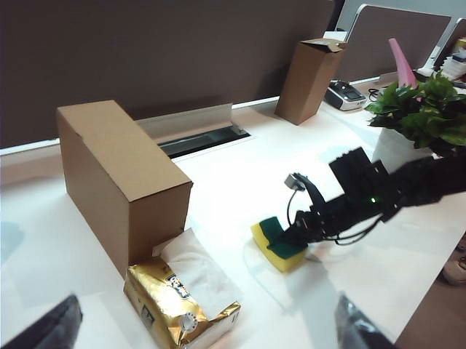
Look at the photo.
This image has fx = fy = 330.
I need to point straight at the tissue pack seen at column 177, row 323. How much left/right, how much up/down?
Left by 69mm and down by 276mm.
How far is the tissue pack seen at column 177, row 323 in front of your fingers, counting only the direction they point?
~202mm.
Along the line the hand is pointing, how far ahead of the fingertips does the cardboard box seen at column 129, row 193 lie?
~273mm.
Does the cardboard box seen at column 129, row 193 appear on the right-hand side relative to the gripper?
Nope.
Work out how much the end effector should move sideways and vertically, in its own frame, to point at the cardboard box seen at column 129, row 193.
Left by 125mm and down by 133mm.
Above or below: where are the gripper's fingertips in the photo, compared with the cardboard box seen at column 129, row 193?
Below.
